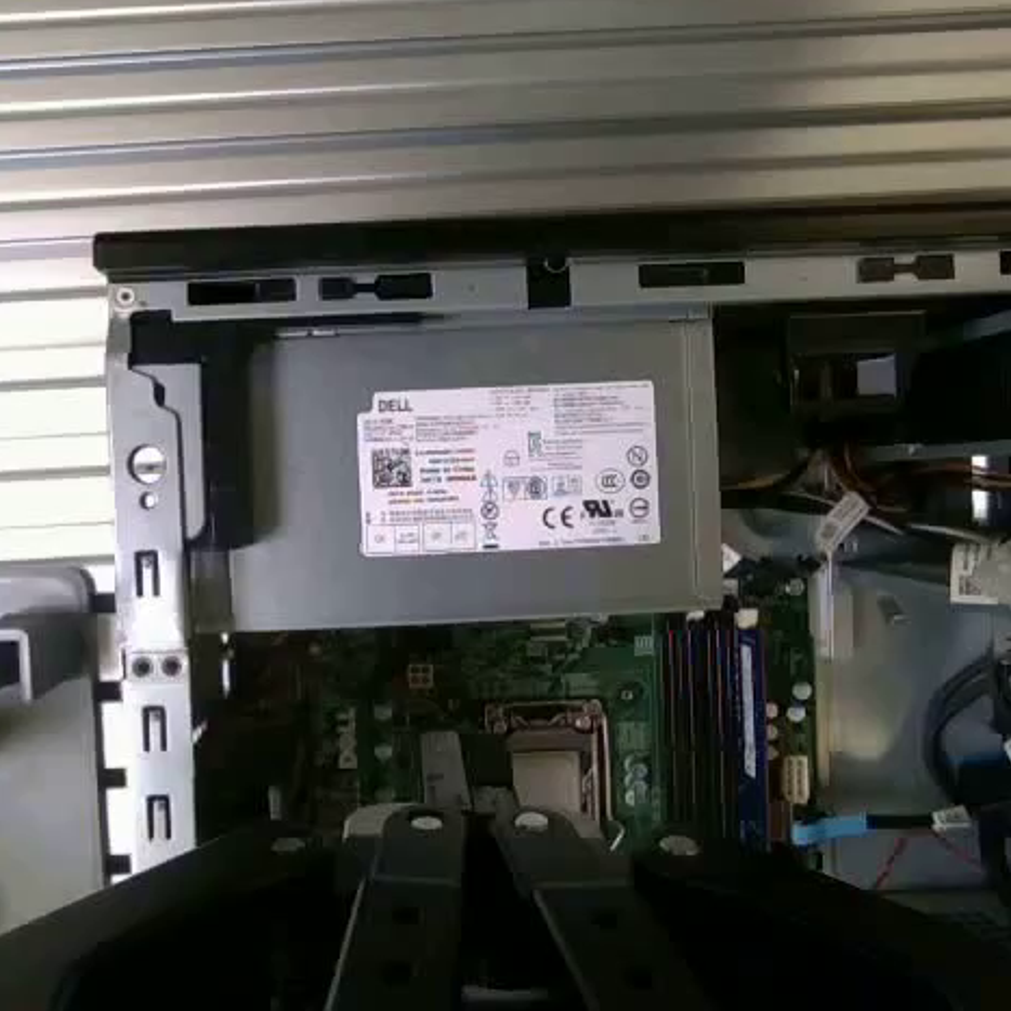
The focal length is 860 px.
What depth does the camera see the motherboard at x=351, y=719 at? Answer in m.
The camera is 0.37 m from the motherboard at x=351, y=719.
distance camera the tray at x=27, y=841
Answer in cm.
About 38 cm.
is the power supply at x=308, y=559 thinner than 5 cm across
no
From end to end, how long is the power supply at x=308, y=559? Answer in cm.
About 12 cm.
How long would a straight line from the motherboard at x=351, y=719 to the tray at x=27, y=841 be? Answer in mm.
Straight line: 156 mm.
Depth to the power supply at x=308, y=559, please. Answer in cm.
I'd say 22 cm.
